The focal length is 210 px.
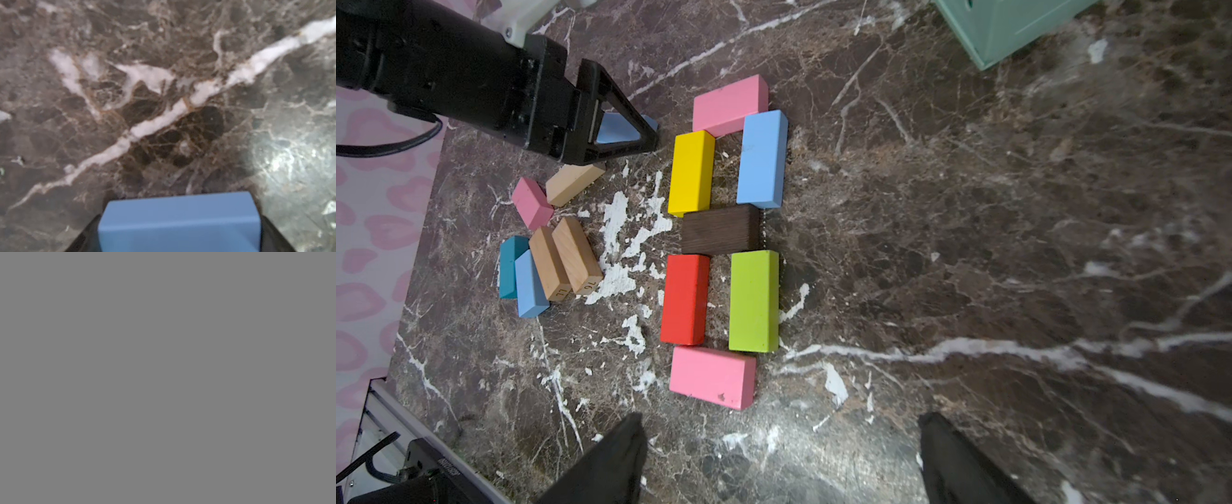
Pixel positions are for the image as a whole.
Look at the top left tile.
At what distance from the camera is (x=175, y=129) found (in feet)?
0.274

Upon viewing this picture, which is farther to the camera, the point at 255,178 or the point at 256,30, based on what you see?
the point at 255,178

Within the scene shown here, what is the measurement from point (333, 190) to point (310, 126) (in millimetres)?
31

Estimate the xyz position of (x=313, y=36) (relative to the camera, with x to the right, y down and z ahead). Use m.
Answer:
(0.049, -0.028, 0.066)

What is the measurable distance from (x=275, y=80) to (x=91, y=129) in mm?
71

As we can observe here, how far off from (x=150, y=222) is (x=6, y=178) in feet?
0.217

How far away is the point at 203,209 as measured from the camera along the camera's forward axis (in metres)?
0.083

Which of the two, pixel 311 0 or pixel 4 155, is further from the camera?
pixel 4 155

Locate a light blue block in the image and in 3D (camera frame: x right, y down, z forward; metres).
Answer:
(178,240), at (0.004, 0.038, 0.081)

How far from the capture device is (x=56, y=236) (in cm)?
10.9

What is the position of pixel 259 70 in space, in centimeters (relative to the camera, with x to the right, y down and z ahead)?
(3.3, -1.8, 7.2)

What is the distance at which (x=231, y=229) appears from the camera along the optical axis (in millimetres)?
78

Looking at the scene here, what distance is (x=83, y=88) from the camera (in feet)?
0.264

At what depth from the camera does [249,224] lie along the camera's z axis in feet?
0.255

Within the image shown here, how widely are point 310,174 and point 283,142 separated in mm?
18

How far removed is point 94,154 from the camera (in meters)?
0.091

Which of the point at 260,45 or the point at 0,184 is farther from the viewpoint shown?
the point at 0,184

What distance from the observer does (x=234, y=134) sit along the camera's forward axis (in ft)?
0.269
